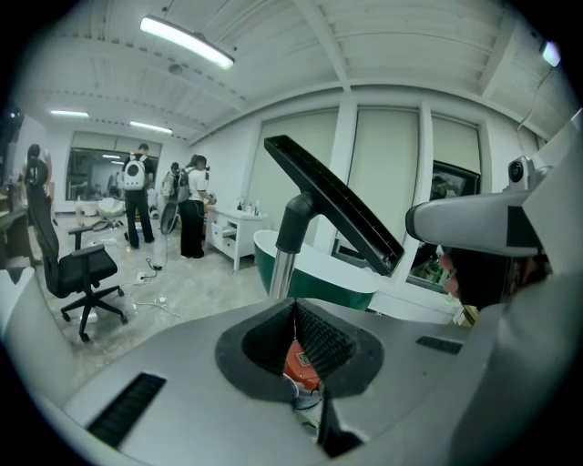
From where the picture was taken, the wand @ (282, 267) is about 19.3cm away.
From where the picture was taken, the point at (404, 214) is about 128.6cm away.
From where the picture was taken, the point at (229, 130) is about 266.6cm away.
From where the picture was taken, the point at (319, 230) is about 165.9cm away.
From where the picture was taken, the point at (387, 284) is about 126.6cm away.
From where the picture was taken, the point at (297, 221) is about 17.2cm away.
